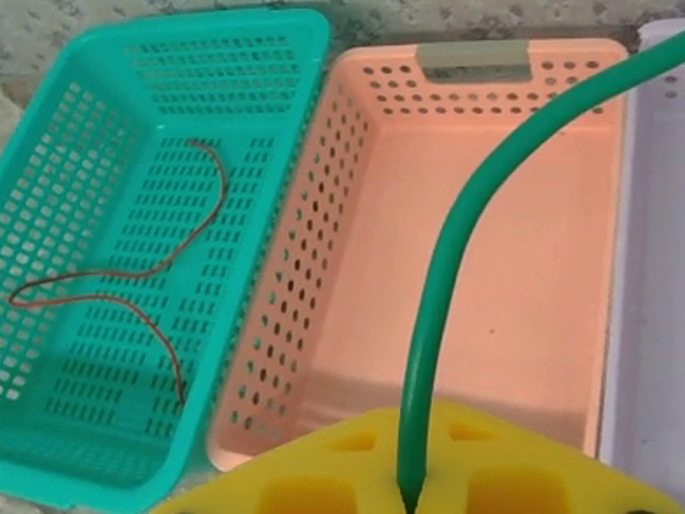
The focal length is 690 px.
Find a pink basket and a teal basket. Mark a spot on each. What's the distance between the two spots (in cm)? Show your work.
Pink basket: at (406, 121), depth ≈ 54.5 cm
Teal basket: at (48, 406), depth ≈ 52.4 cm
Offset across the image ≈ 35.5 cm
Depth offset = 54.5 − 52.4 = 2.1 cm
Straight-line distance = √(offset across the image² + depth offset²) = √(35.5² + 2.1²) = 35.6 cm
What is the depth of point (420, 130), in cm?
54.5
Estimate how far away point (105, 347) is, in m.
0.535
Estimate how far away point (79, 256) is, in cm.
57.6
